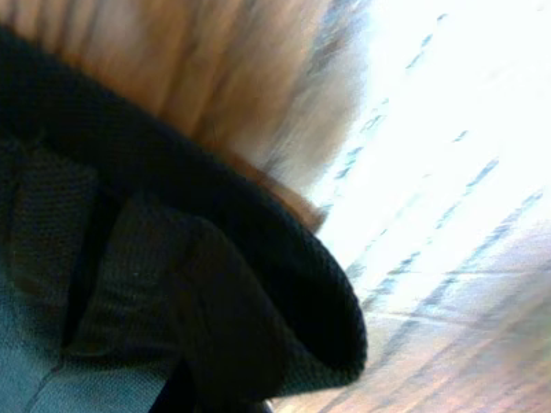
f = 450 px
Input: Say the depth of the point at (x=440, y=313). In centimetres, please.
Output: Somewhere near 8.9 centimeters.
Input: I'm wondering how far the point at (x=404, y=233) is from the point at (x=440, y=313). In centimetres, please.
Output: I get 2.2 centimeters.
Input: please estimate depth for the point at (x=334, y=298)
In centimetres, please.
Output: The depth is 7.9 centimeters.
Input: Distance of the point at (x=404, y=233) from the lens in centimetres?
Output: Approximately 7.6 centimeters.
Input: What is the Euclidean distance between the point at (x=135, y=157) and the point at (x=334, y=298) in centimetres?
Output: Around 4.1 centimeters.
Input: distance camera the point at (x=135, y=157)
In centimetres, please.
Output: 6.3 centimeters.
